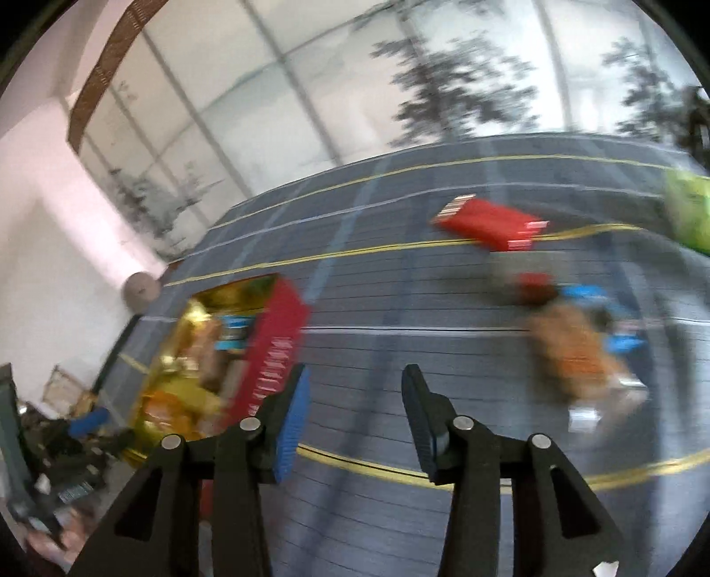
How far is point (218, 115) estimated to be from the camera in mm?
895

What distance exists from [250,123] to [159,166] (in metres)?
0.732

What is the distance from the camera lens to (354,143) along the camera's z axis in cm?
92.9

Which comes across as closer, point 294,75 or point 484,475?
point 484,475

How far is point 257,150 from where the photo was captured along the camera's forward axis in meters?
1.016

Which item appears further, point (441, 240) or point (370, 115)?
point (370, 115)

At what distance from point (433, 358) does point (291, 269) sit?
211 millimetres

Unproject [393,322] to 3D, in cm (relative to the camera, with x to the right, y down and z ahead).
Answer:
(3.0, 2.0, 21.5)

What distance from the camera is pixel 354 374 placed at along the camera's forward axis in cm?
19.8

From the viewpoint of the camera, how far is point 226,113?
88.6 centimetres

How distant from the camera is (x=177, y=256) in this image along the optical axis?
1719 mm

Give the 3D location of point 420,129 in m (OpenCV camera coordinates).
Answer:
(0.230, -0.591, 0.825)

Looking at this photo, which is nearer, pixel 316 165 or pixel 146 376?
pixel 146 376

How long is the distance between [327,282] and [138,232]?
7.360ft

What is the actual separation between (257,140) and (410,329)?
113.5 centimetres

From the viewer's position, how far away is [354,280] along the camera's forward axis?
0.881 ft

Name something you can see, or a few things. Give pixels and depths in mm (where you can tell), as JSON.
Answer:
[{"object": "red bar", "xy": [491, 222], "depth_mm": 233}, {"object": "blurred orange-brown packet", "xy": [577, 346]}, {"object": "green pack", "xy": [688, 209]}]

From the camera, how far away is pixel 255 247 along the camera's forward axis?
423 millimetres
